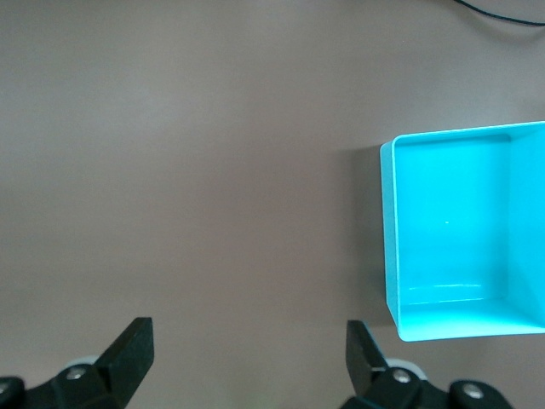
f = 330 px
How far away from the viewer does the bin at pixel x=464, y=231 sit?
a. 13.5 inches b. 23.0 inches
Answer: b. 23.0 inches
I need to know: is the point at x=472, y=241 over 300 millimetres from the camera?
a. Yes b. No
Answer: a. Yes
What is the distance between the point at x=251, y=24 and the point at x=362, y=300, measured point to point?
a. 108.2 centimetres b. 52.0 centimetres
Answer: b. 52.0 centimetres
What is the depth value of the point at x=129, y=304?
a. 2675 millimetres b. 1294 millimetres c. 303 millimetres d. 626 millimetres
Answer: d. 626 millimetres
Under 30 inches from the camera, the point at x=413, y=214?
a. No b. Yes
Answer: b. Yes
